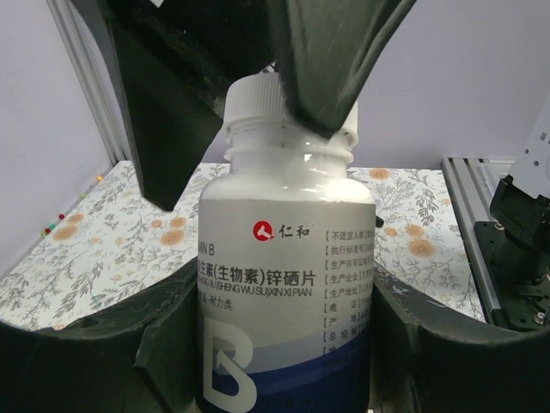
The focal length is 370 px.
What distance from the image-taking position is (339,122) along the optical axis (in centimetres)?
7.7

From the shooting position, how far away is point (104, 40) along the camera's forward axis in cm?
14.6

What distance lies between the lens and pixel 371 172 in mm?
739

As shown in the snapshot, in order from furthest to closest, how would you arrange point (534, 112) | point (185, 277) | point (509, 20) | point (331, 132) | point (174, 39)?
point (534, 112) → point (509, 20) → point (174, 39) → point (185, 277) → point (331, 132)

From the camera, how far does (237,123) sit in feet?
0.314

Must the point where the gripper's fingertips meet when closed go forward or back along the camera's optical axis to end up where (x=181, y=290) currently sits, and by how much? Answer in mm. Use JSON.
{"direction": "back", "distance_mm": 50}

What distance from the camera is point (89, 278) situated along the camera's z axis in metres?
0.573

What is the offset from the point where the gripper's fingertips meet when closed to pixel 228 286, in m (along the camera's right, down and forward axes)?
(-0.015, -0.002, -0.061)

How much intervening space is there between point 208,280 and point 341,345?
3.6 centimetres

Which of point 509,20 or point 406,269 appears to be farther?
point 509,20

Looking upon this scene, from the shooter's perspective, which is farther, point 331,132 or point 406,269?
point 406,269

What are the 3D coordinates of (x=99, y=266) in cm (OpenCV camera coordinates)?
(-27.8, 9.5, 59.2)

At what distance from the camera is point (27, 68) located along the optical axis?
649mm

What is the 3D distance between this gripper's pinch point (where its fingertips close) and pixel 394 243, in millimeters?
465

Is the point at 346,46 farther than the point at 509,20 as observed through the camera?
No

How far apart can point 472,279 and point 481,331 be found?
0.503 metres

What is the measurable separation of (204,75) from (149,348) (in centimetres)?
12.8

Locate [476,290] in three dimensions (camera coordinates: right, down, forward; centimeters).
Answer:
(27.5, 11.4, 48.9)

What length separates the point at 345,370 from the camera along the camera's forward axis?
9.0cm

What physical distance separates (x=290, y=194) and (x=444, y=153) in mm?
761

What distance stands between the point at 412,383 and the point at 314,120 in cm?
5.6

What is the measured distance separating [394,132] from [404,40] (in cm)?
17.5

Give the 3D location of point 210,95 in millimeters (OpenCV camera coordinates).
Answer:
(-29, -49, 166)

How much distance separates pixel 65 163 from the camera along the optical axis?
29.48 inches

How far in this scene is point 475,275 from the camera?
513 millimetres

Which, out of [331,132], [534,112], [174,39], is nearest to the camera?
[331,132]

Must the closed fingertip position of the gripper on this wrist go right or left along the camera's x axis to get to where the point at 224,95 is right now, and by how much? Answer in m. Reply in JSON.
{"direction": "left", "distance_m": 0.027}
